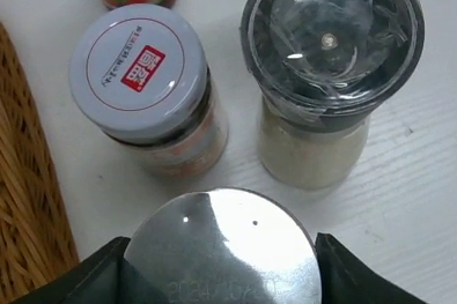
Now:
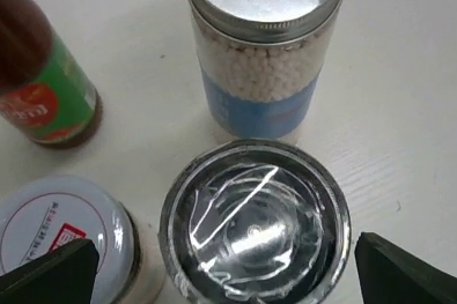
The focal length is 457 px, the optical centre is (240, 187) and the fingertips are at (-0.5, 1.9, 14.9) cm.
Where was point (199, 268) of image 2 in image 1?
[275, 57]
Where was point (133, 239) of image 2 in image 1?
[206, 77]
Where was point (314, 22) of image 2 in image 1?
out of view
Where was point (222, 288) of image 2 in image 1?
[296, 75]
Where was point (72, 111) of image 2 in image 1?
out of view
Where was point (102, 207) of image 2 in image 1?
[182, 33]
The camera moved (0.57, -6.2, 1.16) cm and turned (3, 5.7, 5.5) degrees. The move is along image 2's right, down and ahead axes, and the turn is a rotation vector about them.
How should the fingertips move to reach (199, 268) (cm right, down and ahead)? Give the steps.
Match in image 1: (275, 57)
Lens distortion: small
With the camera's turn undone = (275, 57) rotated by (-3, -5.7, -5.5) degrees = (218, 82)
Parallax in y = 82 - 268 = -186 px
Pixels from centre = 82 - 187 = -105 px
Depth = (focal length * move down - pixels from centre * move ahead) / parallax = (457 * (-6.2) - (-105) * 1.16) / (-186) = (-2833.4 - (-121.8)) / (-186) = -2711.6 / (-186) = 14.6 cm
Right of the camera = (x - centre x) * depth / focal length = (199 - 240) * 14.6 / 457 = -1.3 cm
Down from the camera = (y - centre y) * depth / focal length = (268 - 187) * 14.6 / 457 = 2.6 cm
Offset = (right, down, depth) - fingertips = (-1.3, 2.6, 14.6) - (-0.5, 1.9, 14.9) = (-0.8, 0.7, -0.3) cm
Would the fingertips close on that exact spot? yes
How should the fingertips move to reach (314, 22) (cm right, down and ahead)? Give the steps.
Match in image 1: out of view, so can't triangulate
Depth: about 15.7 cm
Right of the camera = (x - centre x) * depth / focal length = (314 - 240) * 15.7 / 457 = 2.5 cm
Down from the camera = (y - centre y) * depth / focal length = (22 - 187) * 15.7 / 457 = -5.7 cm
Offset = (right, down, depth) - fingertips = (2.5, -5.7, 15.7) - (-0.5, 1.9, 14.9) = (3.0, -7.6, 0.8) cm
Would the fingertips close on that exact spot? no
